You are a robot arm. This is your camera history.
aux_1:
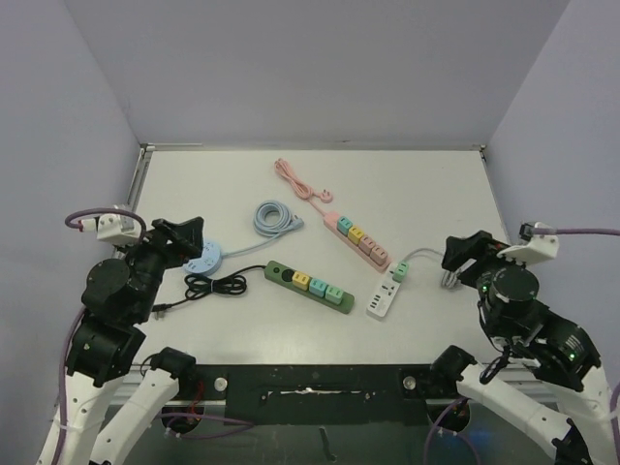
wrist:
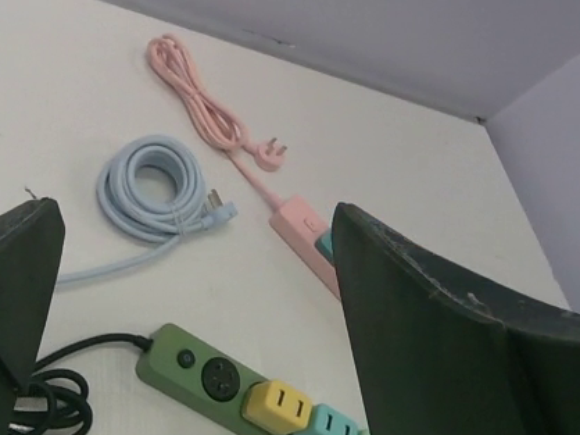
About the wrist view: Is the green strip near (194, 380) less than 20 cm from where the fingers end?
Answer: No.
